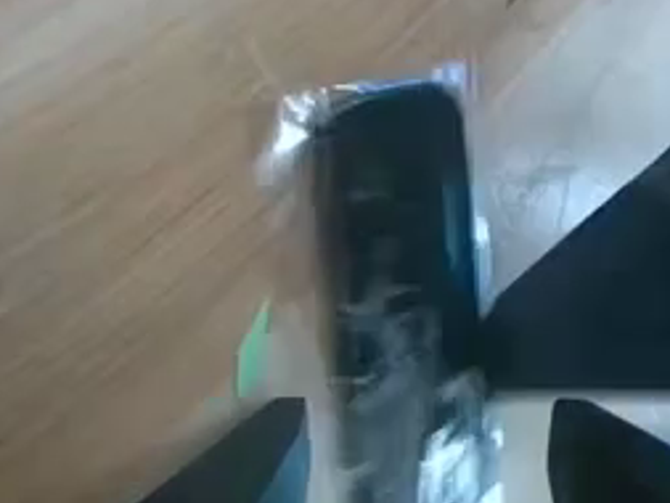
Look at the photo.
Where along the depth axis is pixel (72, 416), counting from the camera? ~9.0 centimetres
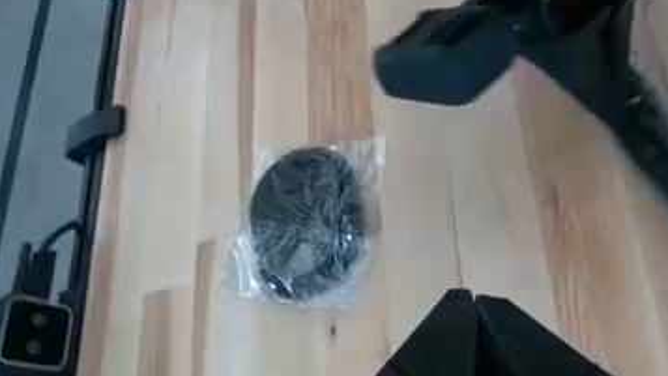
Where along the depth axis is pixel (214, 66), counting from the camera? ~46.9 centimetres
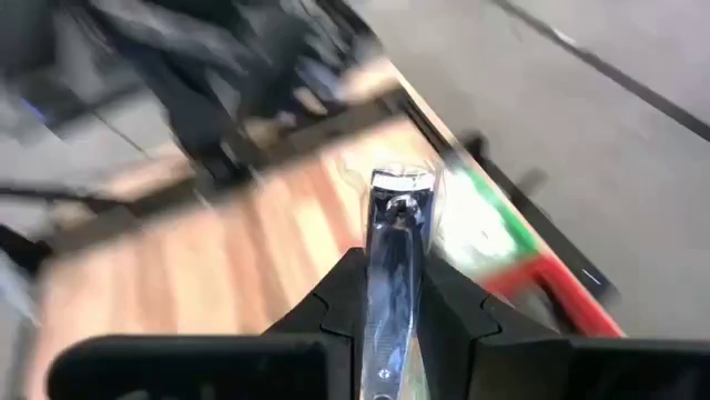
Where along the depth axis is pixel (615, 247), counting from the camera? ~131.5 centimetres
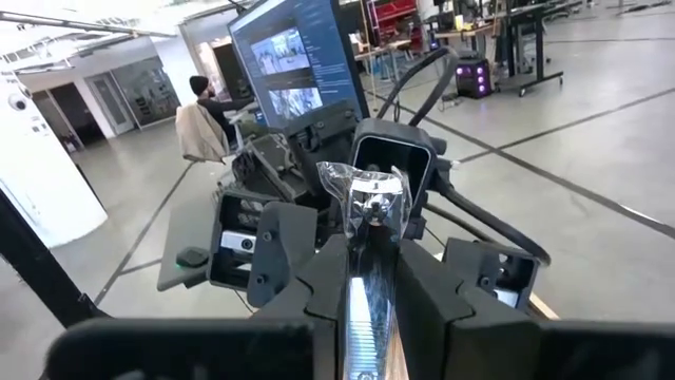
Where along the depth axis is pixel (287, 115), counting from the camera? ~114.9 centimetres
